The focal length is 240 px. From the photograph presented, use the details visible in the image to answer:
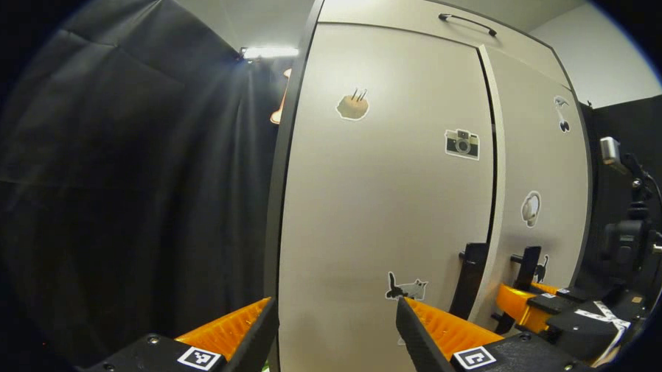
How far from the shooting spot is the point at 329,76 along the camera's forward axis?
25.9cm

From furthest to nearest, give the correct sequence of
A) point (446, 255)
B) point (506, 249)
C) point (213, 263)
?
point (213, 263), point (446, 255), point (506, 249)

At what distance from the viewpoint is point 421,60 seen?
0.255 m

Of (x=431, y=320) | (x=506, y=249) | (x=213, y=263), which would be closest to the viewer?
(x=431, y=320)

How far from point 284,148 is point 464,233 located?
22.7cm

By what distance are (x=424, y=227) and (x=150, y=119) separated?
2.044 ft

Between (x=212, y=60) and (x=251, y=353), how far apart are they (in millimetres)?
848

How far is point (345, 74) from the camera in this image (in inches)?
10.15

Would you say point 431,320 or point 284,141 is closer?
point 431,320

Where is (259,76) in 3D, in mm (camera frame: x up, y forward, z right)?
(495, 810, -285)

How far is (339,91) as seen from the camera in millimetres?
256

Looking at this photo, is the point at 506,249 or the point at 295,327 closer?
the point at 506,249

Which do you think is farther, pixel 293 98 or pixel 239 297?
pixel 239 297

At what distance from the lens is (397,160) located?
0.806 feet

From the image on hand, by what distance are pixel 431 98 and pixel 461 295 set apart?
259 mm

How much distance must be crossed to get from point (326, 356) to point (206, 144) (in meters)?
0.702

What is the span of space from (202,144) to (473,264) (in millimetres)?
741

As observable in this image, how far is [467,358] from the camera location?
0.180 ft

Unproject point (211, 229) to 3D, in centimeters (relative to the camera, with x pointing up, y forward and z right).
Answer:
(-15.7, 69.1, -39.1)

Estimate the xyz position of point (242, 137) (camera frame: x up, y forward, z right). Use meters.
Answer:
(0.199, 0.785, -0.314)

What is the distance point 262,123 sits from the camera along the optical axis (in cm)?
79.4

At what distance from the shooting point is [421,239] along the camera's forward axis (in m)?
0.237

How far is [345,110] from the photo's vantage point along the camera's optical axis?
25.3cm
